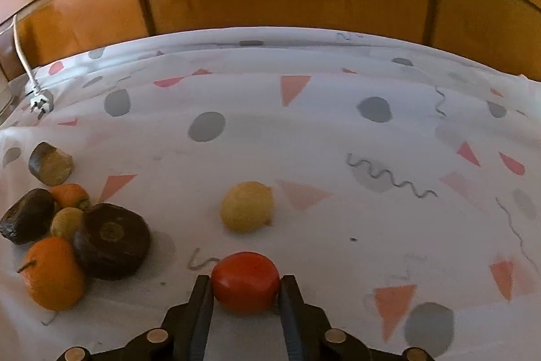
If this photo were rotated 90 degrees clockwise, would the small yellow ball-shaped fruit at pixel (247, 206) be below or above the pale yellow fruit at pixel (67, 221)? below
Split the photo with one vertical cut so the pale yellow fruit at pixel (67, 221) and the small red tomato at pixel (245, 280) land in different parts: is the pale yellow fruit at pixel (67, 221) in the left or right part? left
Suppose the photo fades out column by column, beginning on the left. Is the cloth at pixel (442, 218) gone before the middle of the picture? no
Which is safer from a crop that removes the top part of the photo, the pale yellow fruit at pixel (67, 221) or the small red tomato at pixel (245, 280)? the small red tomato
